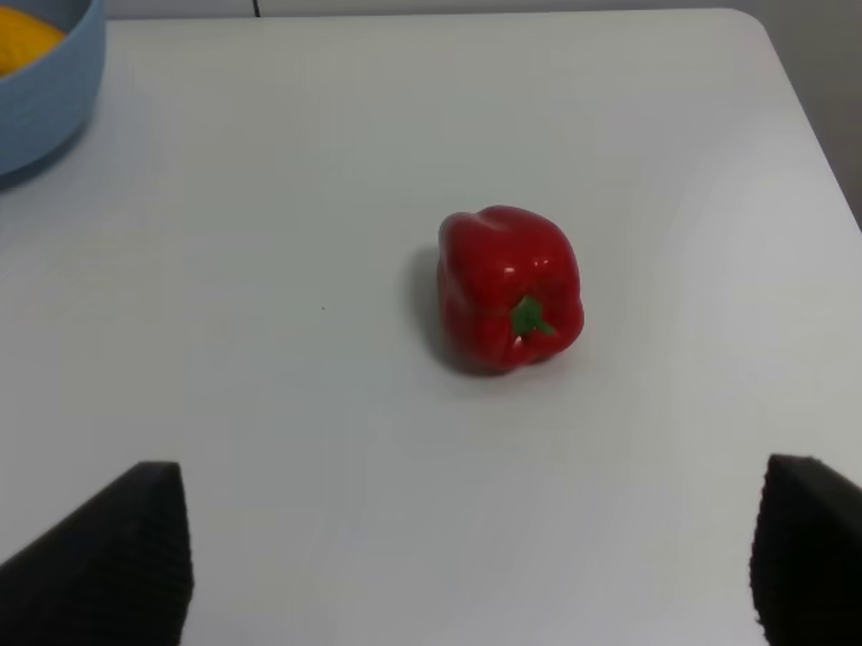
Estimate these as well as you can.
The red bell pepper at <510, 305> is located 0.318 meters from the end effector's fingertips.
